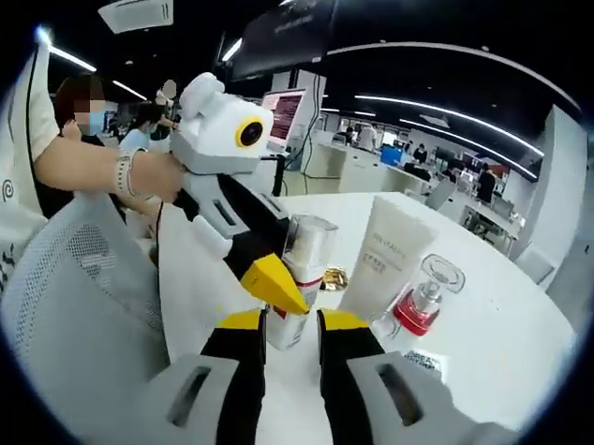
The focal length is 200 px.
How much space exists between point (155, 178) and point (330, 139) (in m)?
3.713

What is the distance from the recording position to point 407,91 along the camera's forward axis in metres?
3.281

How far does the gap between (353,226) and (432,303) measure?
1.425 ft

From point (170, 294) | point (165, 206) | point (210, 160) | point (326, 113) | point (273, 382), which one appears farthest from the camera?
point (326, 113)

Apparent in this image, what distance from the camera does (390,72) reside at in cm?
282.5

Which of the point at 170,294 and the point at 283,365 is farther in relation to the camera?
the point at 170,294

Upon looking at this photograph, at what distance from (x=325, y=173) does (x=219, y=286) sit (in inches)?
142.78

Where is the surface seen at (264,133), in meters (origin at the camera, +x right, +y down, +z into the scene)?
(-0.027, -0.076, 0.155)

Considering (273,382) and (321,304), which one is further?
(321,304)

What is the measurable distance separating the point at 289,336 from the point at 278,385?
7.9cm

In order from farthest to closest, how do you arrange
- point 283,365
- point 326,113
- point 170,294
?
1. point 326,113
2. point 170,294
3. point 283,365

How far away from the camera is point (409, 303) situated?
0.125m

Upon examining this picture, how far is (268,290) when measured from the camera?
4.77 inches

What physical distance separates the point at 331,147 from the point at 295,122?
10.185 feet

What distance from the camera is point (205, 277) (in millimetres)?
282

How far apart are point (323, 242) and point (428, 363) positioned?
258mm

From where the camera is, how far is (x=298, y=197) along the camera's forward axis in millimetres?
669

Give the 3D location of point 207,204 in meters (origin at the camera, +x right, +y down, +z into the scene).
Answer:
(-0.063, -0.013, 0.129)

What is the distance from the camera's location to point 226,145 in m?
0.135

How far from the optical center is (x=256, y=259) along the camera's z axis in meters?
0.121

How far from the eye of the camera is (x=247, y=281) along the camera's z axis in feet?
0.400

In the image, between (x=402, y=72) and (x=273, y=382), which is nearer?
(x=273, y=382)

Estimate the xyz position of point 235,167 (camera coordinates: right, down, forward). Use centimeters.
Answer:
(-5.3, -4.8, 16.2)
